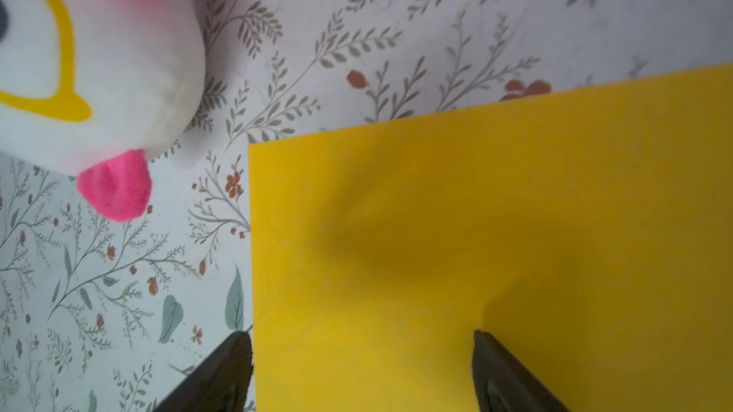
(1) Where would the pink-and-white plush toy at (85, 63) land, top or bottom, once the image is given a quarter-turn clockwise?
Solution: top
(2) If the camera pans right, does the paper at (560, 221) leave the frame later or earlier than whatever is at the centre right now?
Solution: later
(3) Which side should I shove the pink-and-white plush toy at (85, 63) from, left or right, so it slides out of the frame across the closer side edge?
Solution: right
